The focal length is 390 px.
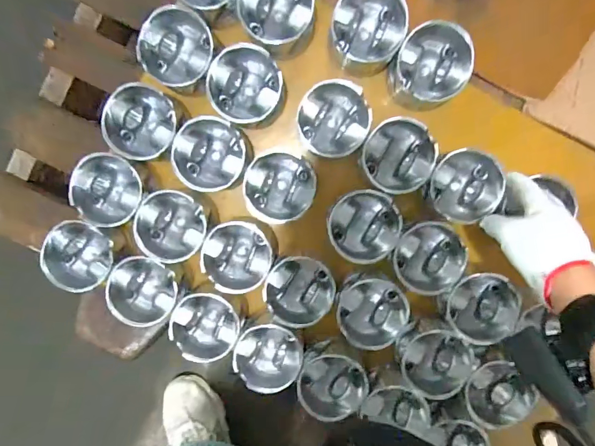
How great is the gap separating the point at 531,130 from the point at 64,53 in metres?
0.63

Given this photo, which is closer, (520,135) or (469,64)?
(469,64)

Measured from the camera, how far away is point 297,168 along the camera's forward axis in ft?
1.62

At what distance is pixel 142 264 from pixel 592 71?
0.62 meters

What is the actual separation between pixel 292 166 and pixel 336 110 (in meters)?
0.09

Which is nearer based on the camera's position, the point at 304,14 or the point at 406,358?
the point at 304,14

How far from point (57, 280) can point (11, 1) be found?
33.9cm

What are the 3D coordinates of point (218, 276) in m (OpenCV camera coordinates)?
(-0.102, 0.070, 0.509)

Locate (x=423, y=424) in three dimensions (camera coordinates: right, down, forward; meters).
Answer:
(0.161, 0.257, 0.499)

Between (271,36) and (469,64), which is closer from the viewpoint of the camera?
(469,64)

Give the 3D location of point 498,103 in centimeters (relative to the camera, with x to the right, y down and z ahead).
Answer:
(26.6, -15.8, 51.7)

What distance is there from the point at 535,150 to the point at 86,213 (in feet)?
1.92

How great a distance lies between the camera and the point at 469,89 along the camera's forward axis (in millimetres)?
522

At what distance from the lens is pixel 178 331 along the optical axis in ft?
1.65

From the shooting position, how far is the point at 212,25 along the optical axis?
48.0 cm

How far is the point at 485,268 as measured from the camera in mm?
520

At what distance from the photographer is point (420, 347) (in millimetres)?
493

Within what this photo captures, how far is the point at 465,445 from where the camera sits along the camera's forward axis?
20.38 inches

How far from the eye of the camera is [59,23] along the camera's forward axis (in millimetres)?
511

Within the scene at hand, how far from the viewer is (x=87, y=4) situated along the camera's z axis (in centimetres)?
51.8

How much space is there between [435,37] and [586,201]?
30.3 centimetres
